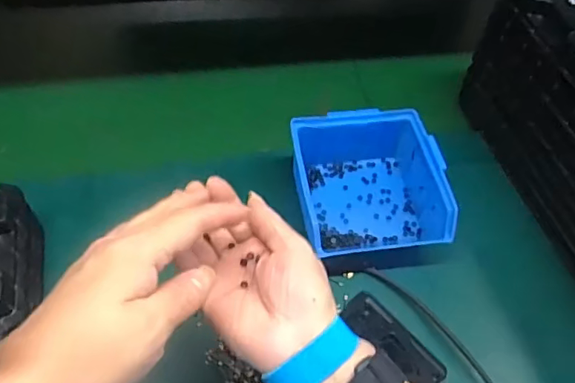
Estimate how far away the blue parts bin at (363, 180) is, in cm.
49.2
